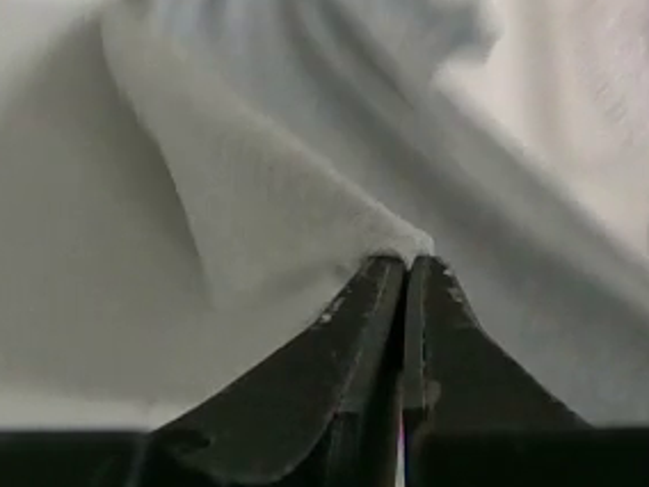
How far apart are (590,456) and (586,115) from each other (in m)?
0.802

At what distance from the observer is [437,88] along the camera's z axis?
0.621 m

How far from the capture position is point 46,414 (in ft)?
1.341

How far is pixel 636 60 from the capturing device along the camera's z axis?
0.849 m

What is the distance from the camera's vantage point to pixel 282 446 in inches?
2.96

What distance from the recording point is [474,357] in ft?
0.318

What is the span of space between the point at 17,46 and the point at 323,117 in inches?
7.64

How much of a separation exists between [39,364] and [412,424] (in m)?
0.356

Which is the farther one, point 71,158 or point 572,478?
point 71,158

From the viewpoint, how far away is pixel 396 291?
0.407 ft

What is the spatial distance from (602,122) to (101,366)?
1.805 ft

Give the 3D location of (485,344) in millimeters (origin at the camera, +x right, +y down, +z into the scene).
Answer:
(18, 11, 101)

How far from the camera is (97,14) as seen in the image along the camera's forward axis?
46.3cm

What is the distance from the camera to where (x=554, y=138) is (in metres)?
0.759

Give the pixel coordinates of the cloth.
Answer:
(302,188)

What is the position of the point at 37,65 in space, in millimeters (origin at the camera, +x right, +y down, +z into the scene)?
(-135, -85, 436)
